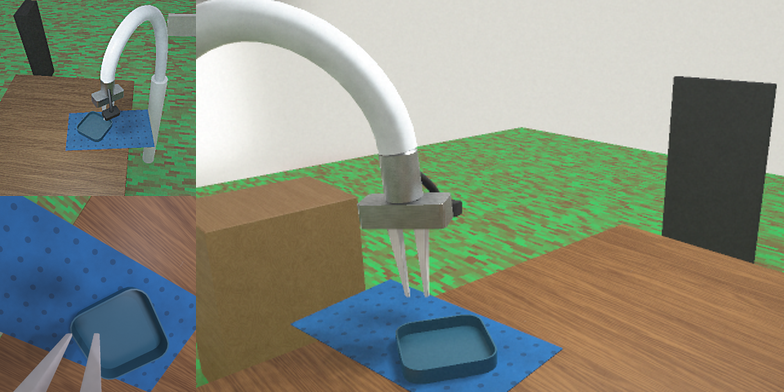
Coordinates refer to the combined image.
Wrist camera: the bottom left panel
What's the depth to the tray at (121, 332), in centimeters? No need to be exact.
20
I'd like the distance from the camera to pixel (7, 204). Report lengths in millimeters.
166
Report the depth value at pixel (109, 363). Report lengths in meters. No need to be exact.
0.21
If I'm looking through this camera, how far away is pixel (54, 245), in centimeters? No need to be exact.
17
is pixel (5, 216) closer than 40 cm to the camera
Yes.
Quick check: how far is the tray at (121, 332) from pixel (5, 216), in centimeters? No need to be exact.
26
